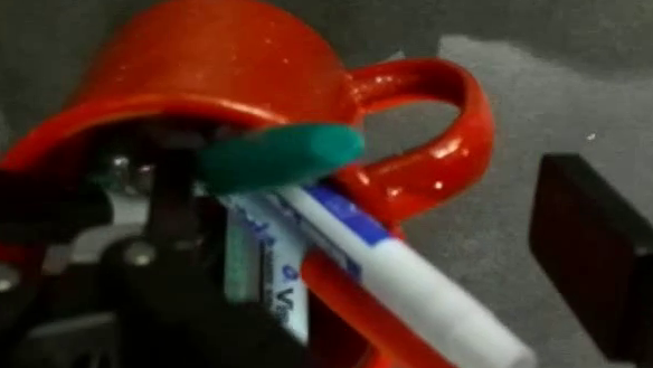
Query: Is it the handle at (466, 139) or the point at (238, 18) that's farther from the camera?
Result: The point at (238, 18)
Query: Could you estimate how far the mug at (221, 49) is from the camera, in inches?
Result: 7.1 inches
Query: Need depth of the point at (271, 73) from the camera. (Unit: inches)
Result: 7.0 inches
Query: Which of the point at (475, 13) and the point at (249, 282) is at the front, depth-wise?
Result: The point at (249, 282)
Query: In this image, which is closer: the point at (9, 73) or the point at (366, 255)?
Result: The point at (366, 255)
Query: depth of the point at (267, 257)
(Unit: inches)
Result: 6.6 inches
